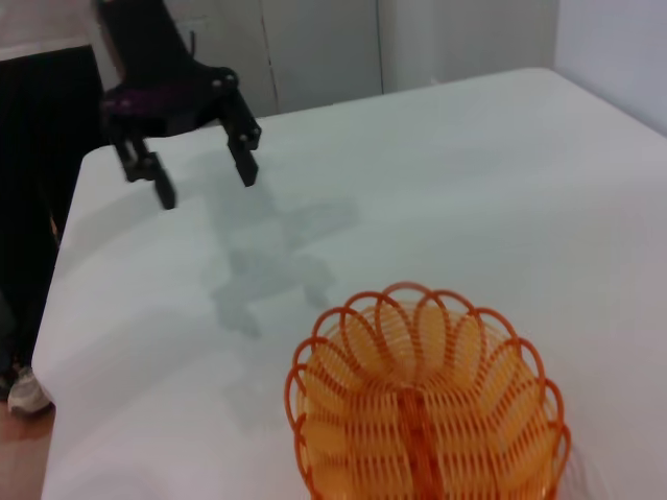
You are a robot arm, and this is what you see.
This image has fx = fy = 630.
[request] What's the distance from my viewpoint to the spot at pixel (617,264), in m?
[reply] 0.473 metres
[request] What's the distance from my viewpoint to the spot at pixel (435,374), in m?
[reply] 0.374 metres
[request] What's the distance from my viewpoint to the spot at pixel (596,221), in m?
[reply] 0.522 metres
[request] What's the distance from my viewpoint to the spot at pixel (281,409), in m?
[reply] 0.393 metres
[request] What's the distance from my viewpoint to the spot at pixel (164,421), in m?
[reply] 0.395 metres
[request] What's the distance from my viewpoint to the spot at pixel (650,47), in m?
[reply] 0.636 metres
